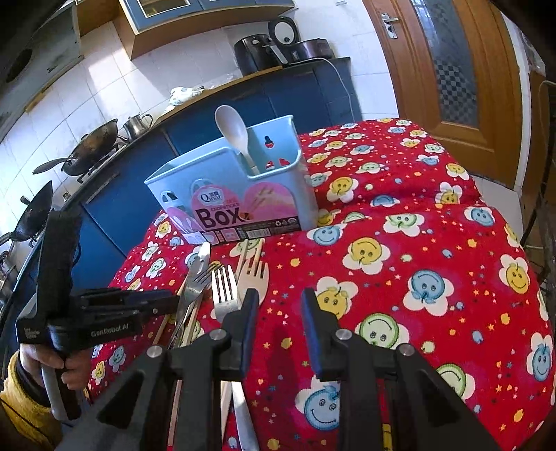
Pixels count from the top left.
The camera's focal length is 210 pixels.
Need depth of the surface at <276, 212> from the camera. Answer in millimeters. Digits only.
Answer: 215
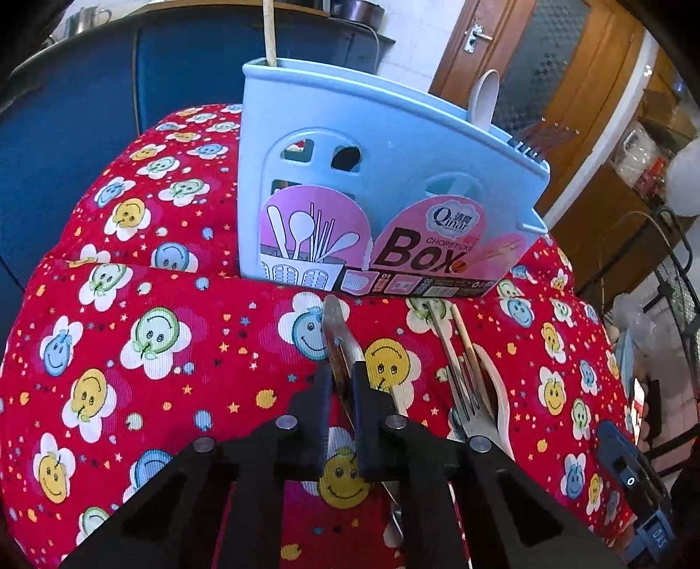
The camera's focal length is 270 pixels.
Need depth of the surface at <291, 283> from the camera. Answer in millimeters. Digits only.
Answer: 151
